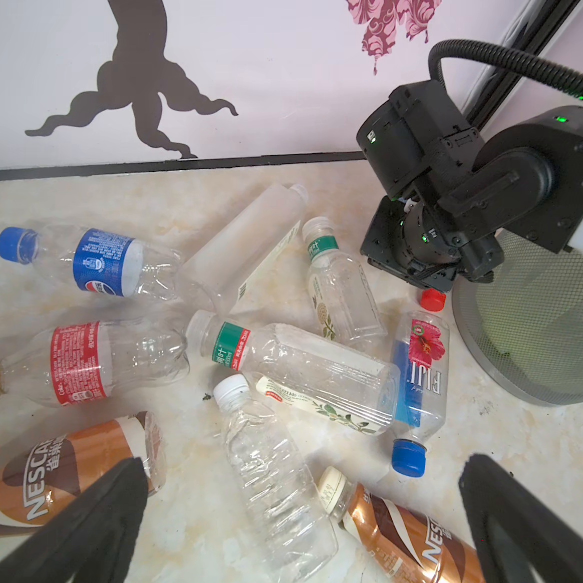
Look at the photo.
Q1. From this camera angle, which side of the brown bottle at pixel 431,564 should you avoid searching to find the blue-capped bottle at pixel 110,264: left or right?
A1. right

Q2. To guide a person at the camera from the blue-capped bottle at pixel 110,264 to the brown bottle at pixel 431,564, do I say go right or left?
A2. right

